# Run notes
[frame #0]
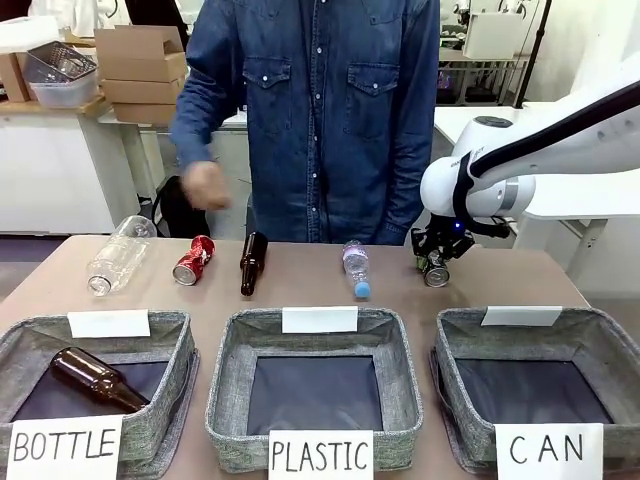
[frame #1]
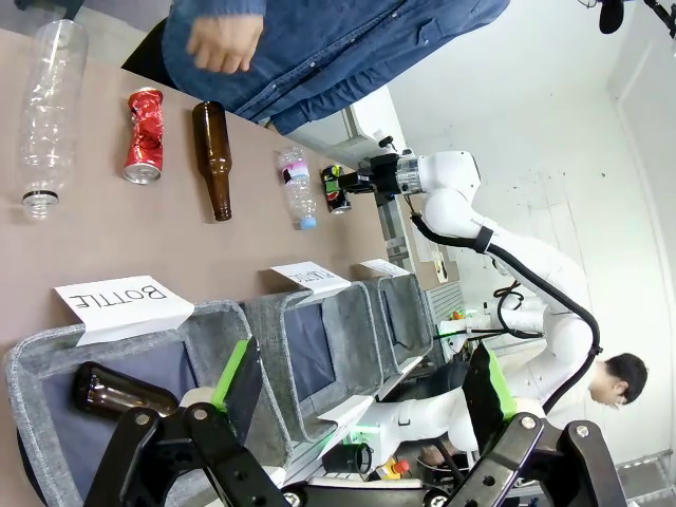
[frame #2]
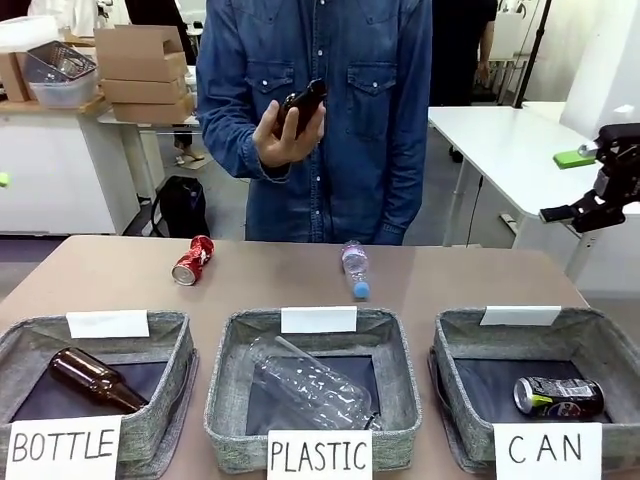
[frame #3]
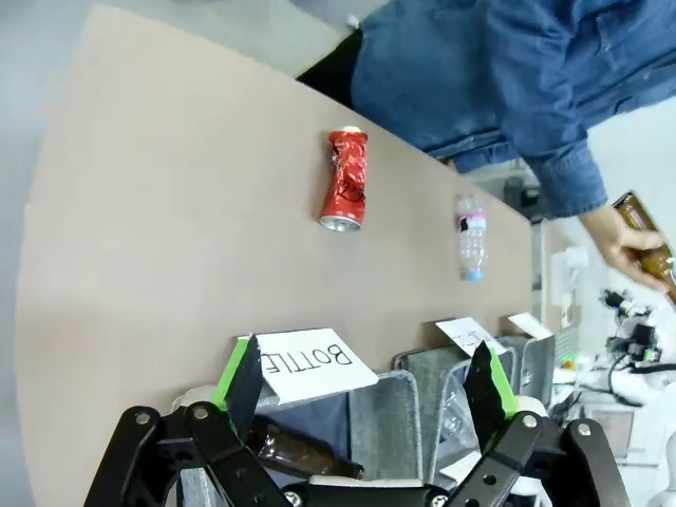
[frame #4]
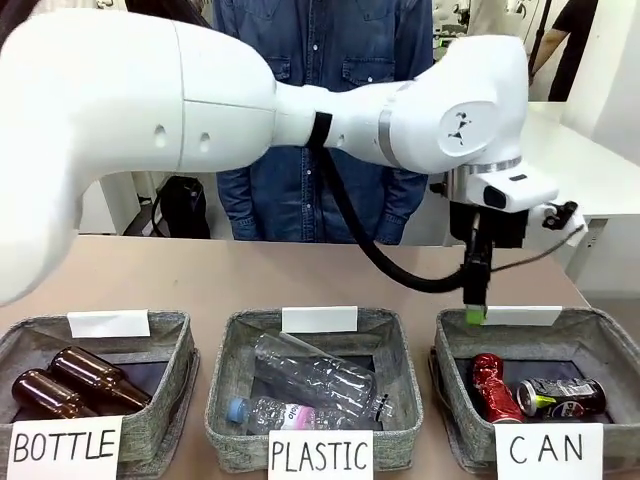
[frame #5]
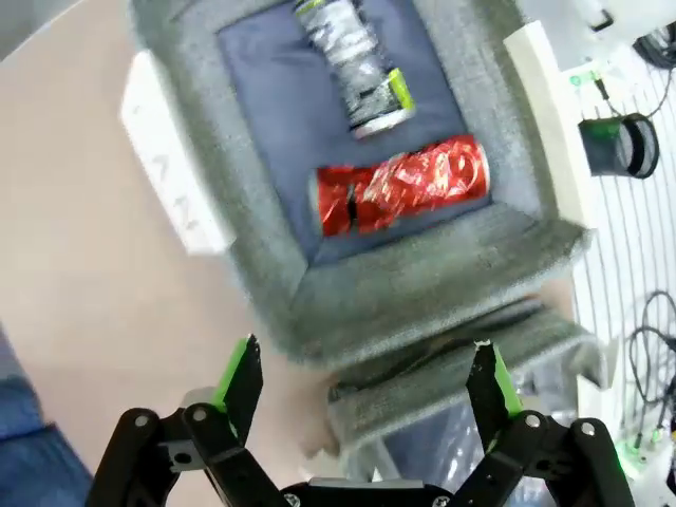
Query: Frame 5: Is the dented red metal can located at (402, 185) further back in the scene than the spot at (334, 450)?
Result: No.
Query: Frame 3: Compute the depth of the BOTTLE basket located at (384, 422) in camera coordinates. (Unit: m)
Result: 0.490m.
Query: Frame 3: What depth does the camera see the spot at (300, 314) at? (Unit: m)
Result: 0.458m.
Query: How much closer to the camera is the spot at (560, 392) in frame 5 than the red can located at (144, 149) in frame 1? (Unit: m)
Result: 0.105m.
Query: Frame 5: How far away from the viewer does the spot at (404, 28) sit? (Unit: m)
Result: 0.262m.
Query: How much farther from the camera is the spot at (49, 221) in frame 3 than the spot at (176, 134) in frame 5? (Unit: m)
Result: 0.077m.
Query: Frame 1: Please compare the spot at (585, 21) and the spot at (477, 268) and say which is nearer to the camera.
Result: The spot at (585, 21).
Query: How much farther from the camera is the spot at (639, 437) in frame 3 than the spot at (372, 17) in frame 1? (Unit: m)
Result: 1.429m.
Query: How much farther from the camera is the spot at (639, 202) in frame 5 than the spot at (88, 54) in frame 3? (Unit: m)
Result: 0.164m.
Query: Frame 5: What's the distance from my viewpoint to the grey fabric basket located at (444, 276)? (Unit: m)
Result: 0.277m.
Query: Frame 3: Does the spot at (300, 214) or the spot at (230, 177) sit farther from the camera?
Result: The spot at (300, 214).
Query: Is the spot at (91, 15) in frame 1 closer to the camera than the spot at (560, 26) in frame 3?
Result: No.
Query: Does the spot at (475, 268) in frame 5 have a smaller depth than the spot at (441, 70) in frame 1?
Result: Yes.
